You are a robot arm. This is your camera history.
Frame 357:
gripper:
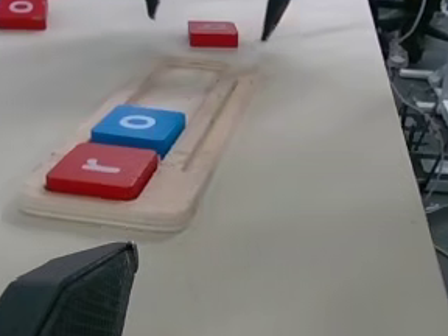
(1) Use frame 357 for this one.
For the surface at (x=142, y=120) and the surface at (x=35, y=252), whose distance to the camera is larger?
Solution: The surface at (x=142, y=120)
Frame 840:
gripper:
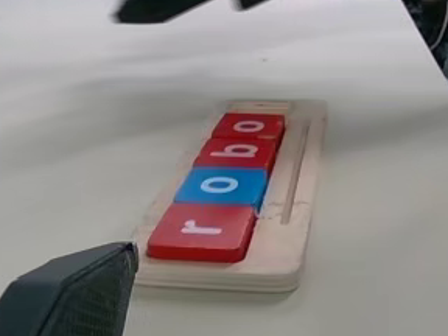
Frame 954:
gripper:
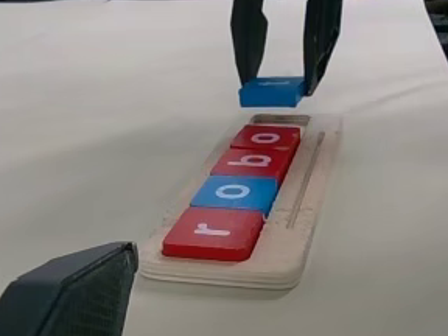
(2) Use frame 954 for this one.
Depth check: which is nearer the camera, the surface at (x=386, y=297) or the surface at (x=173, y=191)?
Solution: The surface at (x=386, y=297)
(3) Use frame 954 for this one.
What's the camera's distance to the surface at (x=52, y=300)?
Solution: ~73mm
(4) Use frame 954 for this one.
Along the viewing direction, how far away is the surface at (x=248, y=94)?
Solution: ~351mm
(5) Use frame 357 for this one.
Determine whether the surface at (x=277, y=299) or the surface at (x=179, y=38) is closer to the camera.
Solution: The surface at (x=277, y=299)
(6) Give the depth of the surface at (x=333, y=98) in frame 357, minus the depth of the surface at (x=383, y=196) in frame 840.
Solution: 80mm
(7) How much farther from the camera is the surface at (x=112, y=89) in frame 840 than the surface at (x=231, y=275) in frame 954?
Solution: 169mm
